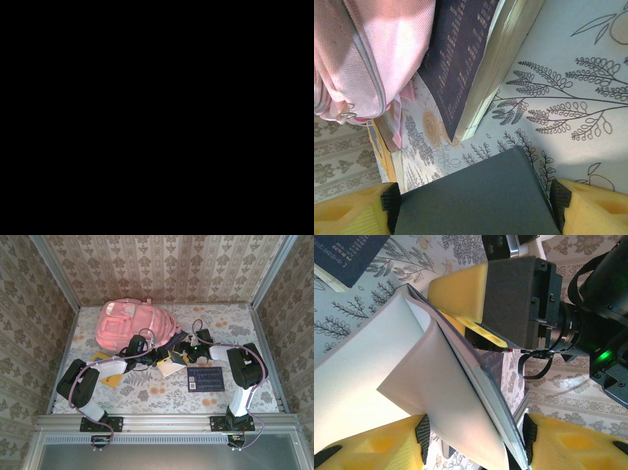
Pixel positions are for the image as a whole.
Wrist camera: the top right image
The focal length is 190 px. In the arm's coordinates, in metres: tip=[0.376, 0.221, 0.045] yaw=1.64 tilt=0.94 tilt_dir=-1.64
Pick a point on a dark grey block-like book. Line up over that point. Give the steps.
Dark grey block-like book: pixel (480, 181)
Spot straight below the gripper: (476, 189)
Error right in the image ≈ -0.002 m
Error up in the image ≈ 0.002 m
Image right, in the arm's axes = (cos(yaw), sin(yaw)) = (cos(1.64), sin(1.64)) = (-0.069, 0.998)
Image up, in the arm's axes = (-sin(yaw), cos(yaw)) = (-0.998, -0.069)
Move = error right · image right + error up · image up = -0.002 · (-0.069, 0.998) + 0.002 · (-0.998, -0.069) = (-0.002, -0.002) m
Target = tip + move = (0.376, 0.221) + (-0.002, -0.002) = (0.374, 0.219) m
Distance to move = √((-0.002)² + (-0.002)²) = 0.003 m
Already lined up (within 0.02 m)? 0.003 < 0.02, so yes
